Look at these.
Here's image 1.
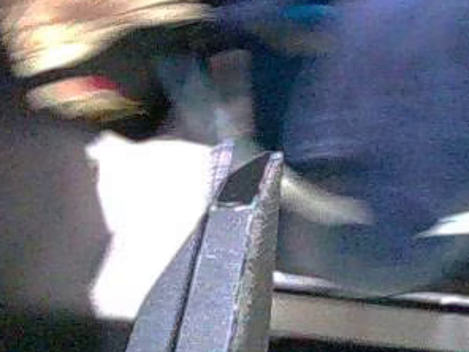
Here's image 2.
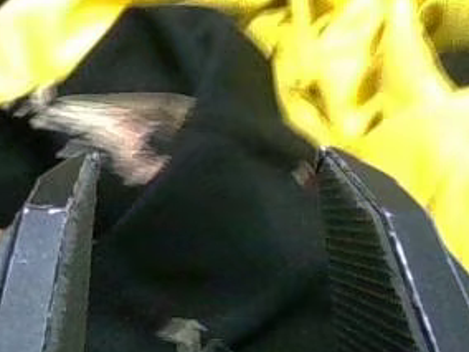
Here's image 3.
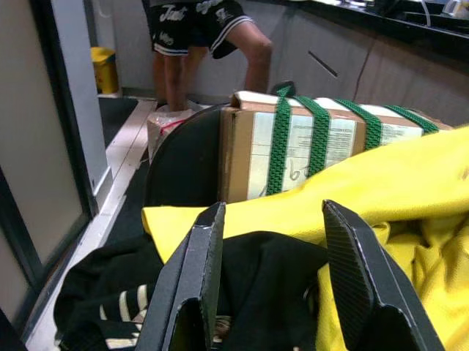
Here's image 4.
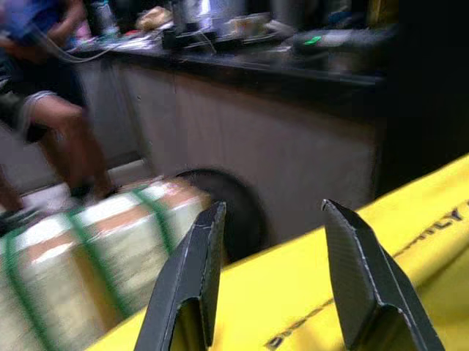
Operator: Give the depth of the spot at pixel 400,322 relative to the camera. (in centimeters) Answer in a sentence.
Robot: Along the camera's viewing axis, the spot at pixel 400,322 is 6.4 cm out.
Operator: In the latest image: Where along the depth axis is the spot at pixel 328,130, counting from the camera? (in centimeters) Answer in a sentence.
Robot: The distance between the lens and the spot at pixel 328,130 is 50.8 cm.
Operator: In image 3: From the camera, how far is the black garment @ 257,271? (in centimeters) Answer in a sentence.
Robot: Along the camera's viewing axis, the black garment @ 257,271 is 17.2 cm out.
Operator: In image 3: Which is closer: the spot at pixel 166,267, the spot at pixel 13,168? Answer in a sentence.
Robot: Comparing how far the spot at pixel 166,267 and the spot at pixel 13,168 are from the camera, the nearer is the spot at pixel 166,267.
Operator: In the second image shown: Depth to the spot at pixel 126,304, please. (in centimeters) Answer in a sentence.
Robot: From the lens, the spot at pixel 126,304 is about 17.2 cm away.
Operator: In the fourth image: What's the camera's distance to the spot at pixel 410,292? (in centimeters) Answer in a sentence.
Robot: The range from the camera to the spot at pixel 410,292 is 6.8 cm.
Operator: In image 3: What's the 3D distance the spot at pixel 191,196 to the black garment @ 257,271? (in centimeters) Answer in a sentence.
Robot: From the spot at pixel 191,196 to the black garment @ 257,271 it is 23.4 cm.
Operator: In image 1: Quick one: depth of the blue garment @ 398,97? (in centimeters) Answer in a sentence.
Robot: Looking through the camera, the blue garment @ 398,97 is about 26.8 cm away.
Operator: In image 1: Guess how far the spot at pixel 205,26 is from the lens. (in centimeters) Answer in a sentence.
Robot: From where the picture was taken, the spot at pixel 205,26 is about 29.9 cm away.
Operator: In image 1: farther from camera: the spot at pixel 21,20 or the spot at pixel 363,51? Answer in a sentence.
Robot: Measured from the camera, the farther of the spot at pixel 21,20 and the spot at pixel 363,51 is the spot at pixel 21,20.
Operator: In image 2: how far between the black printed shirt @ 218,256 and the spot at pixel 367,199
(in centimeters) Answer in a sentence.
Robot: distance from the black printed shirt @ 218,256 to the spot at pixel 367,199 is roughly 9.6 cm
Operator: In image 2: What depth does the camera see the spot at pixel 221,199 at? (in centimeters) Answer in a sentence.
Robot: The spot at pixel 221,199 is at a depth of 18.8 cm.
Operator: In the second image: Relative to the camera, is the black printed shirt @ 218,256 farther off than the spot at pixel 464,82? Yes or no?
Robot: no
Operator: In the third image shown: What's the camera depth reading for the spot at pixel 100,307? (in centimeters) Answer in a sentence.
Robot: Looking through the camera, the spot at pixel 100,307 is about 16.3 cm away.
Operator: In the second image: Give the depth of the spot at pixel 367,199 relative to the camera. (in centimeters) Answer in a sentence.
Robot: The spot at pixel 367,199 appears at a camera distance of 9.4 cm.
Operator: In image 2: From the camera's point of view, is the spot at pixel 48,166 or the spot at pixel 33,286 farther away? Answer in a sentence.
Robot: Given the spot at pixel 33,286 and the spot at pixel 48,166, the farther one from the lens is the spot at pixel 48,166.
